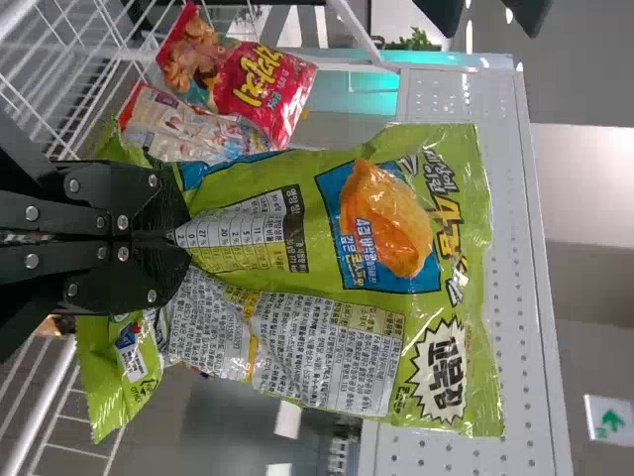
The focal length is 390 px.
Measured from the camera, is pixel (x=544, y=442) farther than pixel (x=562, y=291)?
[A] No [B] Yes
A
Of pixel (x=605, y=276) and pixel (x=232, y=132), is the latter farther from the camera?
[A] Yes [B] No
B
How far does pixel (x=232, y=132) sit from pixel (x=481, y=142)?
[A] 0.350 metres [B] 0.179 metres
A
